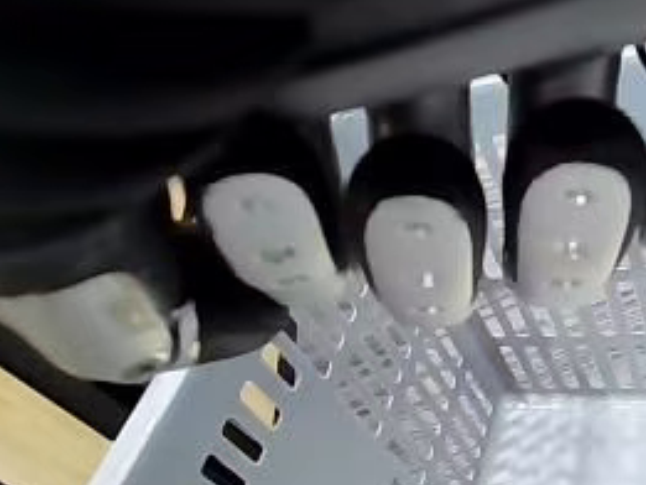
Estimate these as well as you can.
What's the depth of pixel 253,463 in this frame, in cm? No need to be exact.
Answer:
roughly 24 centimeters
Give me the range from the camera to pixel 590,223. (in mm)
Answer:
roughly 85 millimeters
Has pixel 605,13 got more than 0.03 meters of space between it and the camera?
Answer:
yep
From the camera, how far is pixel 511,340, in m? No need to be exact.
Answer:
roughly 0.36 meters
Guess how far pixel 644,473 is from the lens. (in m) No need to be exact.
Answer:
roughly 0.31 meters
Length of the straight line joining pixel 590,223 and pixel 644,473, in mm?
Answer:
roughly 277 millimeters
